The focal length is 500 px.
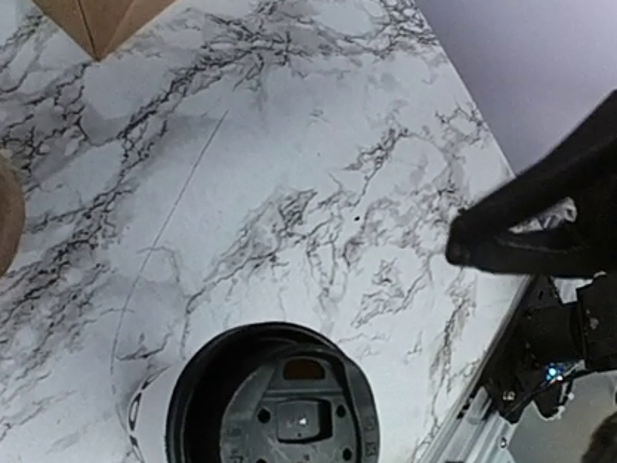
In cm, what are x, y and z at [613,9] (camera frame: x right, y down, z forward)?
(34.4, -25.8, 46.0)

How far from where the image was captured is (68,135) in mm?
262

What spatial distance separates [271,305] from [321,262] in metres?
0.05

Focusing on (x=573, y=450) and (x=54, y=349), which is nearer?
(x=54, y=349)

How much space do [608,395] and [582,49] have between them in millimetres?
481

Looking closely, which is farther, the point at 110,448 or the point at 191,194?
the point at 191,194

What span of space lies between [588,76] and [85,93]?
54.1cm

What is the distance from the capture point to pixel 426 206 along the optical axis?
17.38 inches

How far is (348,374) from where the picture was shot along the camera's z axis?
0.592 feet

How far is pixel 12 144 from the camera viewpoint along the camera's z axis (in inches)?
9.44

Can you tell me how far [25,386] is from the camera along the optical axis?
0.21 metres

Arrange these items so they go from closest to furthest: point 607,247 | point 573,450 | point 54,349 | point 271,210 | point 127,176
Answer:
point 607,247 < point 54,349 < point 127,176 < point 271,210 < point 573,450

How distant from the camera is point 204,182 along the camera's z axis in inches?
12.23

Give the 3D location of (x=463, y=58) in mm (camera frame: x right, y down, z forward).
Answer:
(200, -228, 605)

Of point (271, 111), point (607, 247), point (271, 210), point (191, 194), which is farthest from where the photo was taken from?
point (271, 111)

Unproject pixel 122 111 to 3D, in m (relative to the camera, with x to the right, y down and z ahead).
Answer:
(-0.115, -0.072, 0.286)

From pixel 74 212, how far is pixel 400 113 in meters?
0.31

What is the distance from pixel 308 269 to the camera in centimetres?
34.1

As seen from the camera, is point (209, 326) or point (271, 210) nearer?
point (209, 326)

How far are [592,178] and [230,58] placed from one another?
0.28 meters

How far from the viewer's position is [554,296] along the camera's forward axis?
21.49 inches

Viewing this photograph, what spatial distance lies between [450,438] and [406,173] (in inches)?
9.20

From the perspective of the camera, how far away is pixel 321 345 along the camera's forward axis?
180 mm
